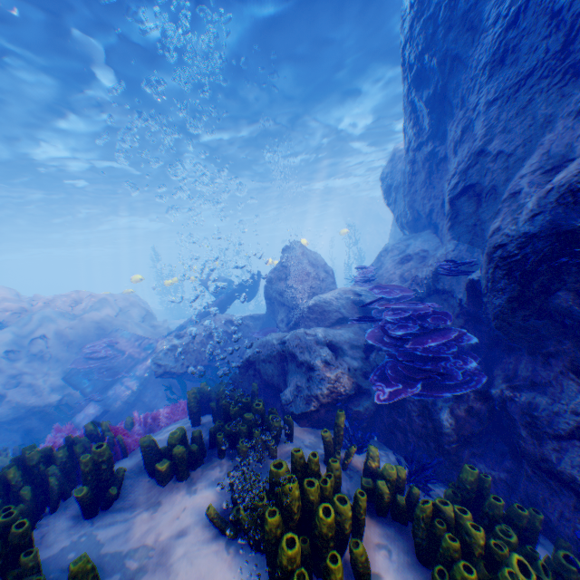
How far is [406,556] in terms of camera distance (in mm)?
2732

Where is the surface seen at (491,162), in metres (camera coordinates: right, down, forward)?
(3.66, -2.31, 5.26)

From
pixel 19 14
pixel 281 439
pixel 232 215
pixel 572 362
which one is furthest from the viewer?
pixel 232 215

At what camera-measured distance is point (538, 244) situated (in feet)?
10.6

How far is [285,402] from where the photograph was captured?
5098 millimetres

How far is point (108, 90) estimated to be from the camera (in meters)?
12.5

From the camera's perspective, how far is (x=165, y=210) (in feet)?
113

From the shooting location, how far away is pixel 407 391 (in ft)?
13.1

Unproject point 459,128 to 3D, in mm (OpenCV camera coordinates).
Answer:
(3659, -3502, 6277)

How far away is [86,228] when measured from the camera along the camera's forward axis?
38.6m

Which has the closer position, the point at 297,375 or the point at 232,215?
the point at 297,375

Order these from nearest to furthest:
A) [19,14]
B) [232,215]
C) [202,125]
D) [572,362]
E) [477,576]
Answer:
[477,576] → [572,362] → [19,14] → [202,125] → [232,215]

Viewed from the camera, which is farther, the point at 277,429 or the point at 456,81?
the point at 456,81

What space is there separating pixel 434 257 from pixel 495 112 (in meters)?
3.05

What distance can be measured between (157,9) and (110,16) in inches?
59.8

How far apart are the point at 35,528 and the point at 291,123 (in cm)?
1926

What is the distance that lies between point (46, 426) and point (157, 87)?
14.3 m

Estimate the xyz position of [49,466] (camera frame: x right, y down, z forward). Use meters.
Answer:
(-3.21, 2.35, 3.87)

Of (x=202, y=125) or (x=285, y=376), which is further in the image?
(x=202, y=125)

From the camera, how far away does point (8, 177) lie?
1983 centimetres

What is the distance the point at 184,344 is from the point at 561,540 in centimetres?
906

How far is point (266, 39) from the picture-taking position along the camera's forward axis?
10.9 meters

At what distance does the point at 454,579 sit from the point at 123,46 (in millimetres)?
15400
